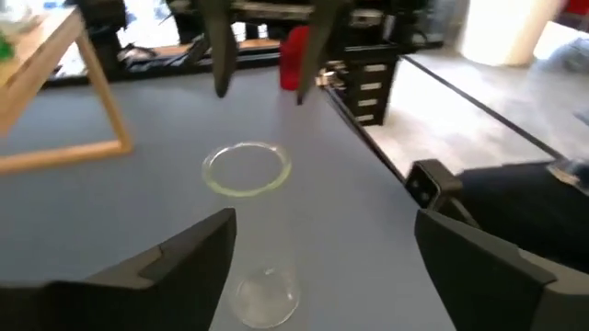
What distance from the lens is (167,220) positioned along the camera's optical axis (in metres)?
0.306

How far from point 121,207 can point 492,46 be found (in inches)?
147.55

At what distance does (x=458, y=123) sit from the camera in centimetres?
219.9

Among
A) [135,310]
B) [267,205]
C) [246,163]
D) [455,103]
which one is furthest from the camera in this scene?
[455,103]

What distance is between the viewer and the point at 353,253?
0.919 ft

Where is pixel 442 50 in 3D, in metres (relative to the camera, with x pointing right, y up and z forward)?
(1.661, 1.359, 3.386)

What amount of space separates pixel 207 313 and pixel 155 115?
1.448 ft

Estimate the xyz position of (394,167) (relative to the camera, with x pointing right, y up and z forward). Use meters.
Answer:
(0.124, 0.001, 0.380)

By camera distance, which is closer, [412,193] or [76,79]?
[412,193]

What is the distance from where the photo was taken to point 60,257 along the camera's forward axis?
269 millimetres

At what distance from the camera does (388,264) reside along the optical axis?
27.2 centimetres

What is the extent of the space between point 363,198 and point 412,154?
170.4cm

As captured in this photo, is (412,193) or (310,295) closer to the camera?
(310,295)

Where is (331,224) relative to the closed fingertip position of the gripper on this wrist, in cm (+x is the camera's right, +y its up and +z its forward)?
(2.5, -3.9, 19.6)

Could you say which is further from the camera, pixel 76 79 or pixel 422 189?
pixel 76 79

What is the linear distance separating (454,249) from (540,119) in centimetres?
288.8

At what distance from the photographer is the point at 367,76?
2.240 feet

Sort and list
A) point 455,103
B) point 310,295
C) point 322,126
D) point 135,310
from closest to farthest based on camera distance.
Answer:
point 135,310
point 310,295
point 322,126
point 455,103

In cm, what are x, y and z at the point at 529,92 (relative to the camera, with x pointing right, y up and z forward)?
(207.7, 68.1, 263.2)

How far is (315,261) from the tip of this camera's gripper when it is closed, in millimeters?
176

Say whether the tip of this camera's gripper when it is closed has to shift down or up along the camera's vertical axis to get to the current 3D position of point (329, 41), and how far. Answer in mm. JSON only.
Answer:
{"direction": "up", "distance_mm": 110}

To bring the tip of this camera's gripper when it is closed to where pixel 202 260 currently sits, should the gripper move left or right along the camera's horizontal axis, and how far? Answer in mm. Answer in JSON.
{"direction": "left", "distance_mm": 35}

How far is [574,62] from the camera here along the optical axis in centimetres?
301.7

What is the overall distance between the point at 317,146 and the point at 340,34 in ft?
0.652

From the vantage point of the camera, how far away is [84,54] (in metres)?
0.302

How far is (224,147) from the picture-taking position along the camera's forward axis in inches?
15.64

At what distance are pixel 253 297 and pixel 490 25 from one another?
3.734 m
